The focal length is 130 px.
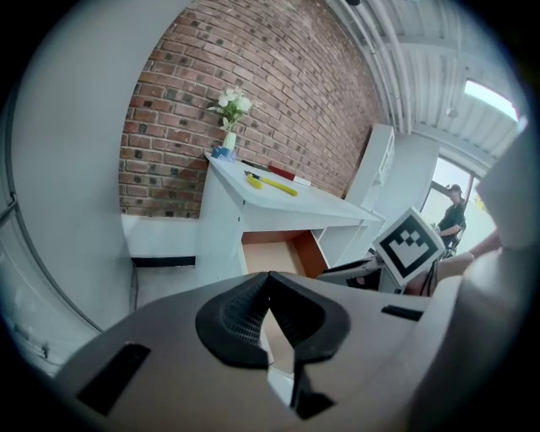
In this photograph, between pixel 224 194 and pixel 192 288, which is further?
pixel 192 288

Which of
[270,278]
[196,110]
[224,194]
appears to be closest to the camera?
[270,278]

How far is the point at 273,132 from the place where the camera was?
0.703 meters

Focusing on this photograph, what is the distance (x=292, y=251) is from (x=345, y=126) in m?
1.325

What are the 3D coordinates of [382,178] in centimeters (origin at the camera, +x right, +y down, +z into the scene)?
(176.9, -52.5, 153.6)

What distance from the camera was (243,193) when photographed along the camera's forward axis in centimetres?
15.0

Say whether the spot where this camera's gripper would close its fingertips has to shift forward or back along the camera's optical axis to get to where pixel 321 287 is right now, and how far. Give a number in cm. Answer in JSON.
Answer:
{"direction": "back", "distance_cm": 3.6}

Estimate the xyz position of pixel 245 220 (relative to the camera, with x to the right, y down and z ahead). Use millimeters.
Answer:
(-39, 14, 217)

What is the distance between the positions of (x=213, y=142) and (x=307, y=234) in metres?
0.612

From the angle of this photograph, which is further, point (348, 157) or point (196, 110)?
point (348, 157)

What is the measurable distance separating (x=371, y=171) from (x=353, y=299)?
1.832m

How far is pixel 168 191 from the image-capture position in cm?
54.9

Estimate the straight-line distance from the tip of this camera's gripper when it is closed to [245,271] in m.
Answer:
0.141

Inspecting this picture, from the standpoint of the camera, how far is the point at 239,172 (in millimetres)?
253

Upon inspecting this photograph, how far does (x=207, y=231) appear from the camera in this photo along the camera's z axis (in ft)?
1.437

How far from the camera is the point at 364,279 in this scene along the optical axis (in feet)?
0.452

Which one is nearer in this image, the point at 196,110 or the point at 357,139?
the point at 196,110

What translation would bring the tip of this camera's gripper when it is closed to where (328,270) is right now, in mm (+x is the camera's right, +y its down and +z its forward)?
(115, 65, 121)

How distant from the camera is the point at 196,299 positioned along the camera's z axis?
62 mm

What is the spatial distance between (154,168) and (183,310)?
0.692 metres

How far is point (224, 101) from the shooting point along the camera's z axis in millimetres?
396

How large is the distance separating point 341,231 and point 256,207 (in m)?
0.807

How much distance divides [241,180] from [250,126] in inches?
23.98

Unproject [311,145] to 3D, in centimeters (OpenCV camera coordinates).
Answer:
(34.7, -53.1, 91.1)

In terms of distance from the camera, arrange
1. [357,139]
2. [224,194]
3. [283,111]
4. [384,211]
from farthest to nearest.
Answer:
[384,211], [357,139], [283,111], [224,194]

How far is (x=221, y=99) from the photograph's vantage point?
15.37 inches

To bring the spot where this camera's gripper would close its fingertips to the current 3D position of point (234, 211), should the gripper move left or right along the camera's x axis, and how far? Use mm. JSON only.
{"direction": "left", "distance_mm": 72}
